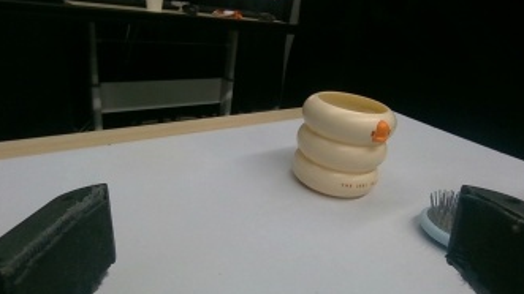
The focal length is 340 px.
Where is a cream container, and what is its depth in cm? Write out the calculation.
Pixel: (342, 144)
Opposite edges: (298, 132), (385, 157)
Span in pixels = sqrt((385 - 298)^2 + (157 - 132)^2) = 91 px
Real span ≈ 9.8 cm
Depth = focal length * real span / span in pixels = 340 * 9.8 / 91 = 36.6 cm
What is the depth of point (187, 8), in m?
1.440
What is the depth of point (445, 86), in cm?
129.5
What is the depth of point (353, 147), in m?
0.357
